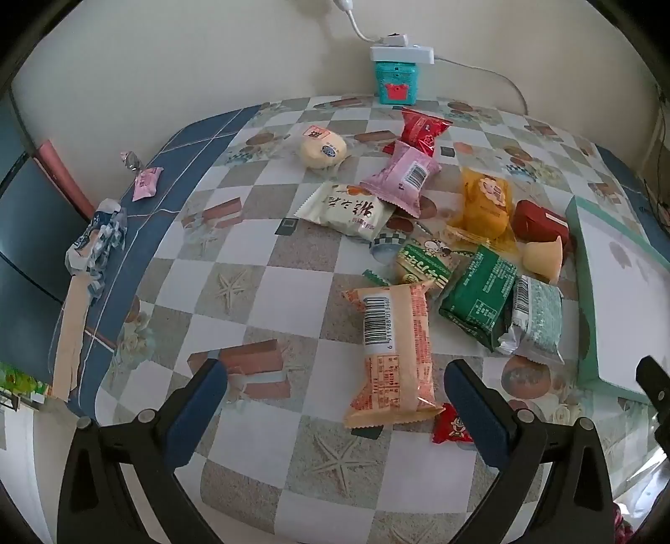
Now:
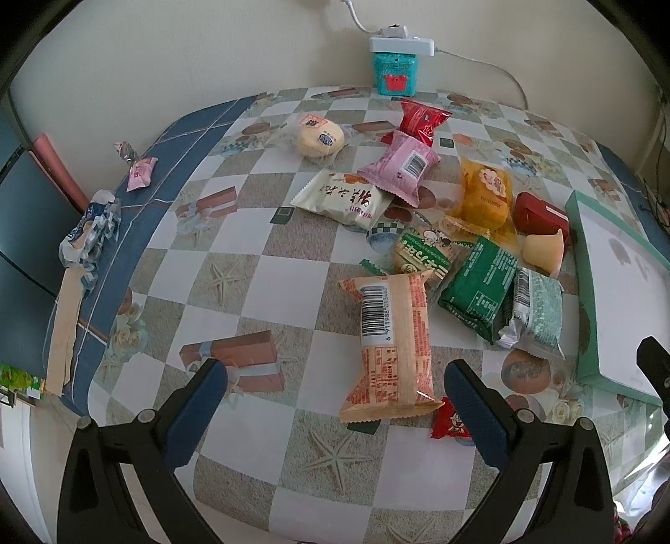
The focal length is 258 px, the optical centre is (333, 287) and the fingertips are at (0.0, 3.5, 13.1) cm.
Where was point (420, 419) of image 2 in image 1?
[422, 424]
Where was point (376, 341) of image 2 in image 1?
[379, 350]
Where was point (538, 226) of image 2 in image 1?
[537, 233]
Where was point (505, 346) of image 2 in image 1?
[505, 352]
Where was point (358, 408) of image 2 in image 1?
[361, 414]
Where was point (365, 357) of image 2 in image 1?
[368, 365]
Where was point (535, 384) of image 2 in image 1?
[535, 389]
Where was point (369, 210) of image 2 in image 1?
[371, 221]
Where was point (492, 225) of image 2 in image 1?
[491, 234]
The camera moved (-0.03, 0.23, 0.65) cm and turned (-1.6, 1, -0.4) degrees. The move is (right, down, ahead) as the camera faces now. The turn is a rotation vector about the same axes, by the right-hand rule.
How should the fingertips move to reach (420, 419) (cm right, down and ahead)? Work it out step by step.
Match in image 1: (422, 424)
Lens distortion: too large to triangulate
Depth by eye ≈ 15.2 cm
Right of the camera ≈ 5.9 cm
Down from the camera ≈ 9.0 cm
From the fingertips = (right, down, depth) - fingertips = (5.9, 9.0, 15.2) - (0.0, 3.5, 13.1) = (5.9, 5.5, 2.1) cm
Between the fingers? no
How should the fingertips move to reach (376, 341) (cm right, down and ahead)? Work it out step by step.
Match in image 1: (379, 350)
Lens distortion: small
Corrected for the turn = (379, 350) rotated by (1.6, -1, 0.4) degrees = (374, 343)
Shift in x = 374 - 376 = -2 px, too small to triangulate
Depth by eye ≈ 14.5 cm
Right of the camera = (x - centre x) * depth / focal length = (376 - 333) * 14.5 / 258 = 2.4 cm
Down from the camera = (y - centre y) * depth / focal length = (341 - 287) * 14.5 / 258 = 3.0 cm
From the fingertips = (right, down, depth) - fingertips = (2.4, 3.0, 14.5) - (0.0, 3.5, 13.1) = (2.4, -0.5, 1.4) cm
Between the fingers? maybe
